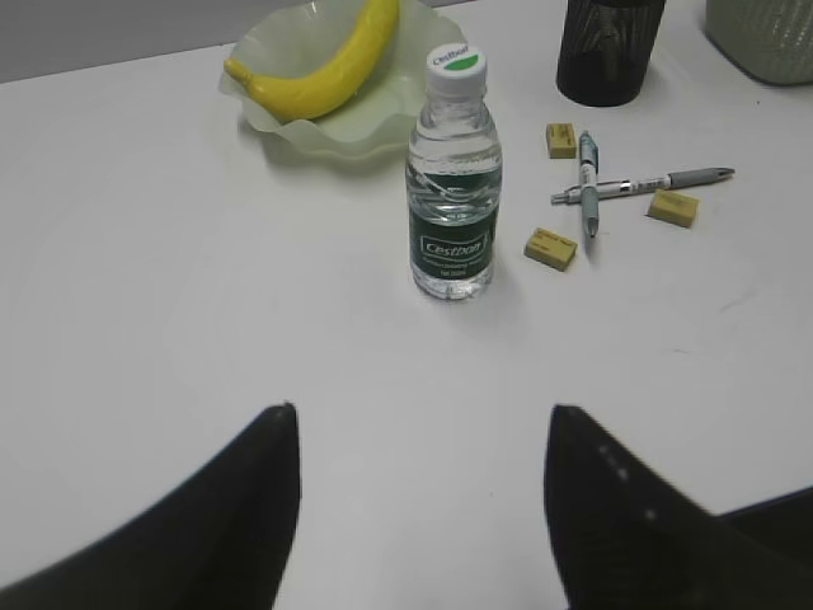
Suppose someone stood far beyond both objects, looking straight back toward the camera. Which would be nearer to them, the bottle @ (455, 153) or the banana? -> the banana
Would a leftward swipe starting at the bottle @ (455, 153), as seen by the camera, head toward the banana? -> yes
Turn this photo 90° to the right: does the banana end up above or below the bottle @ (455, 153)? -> above
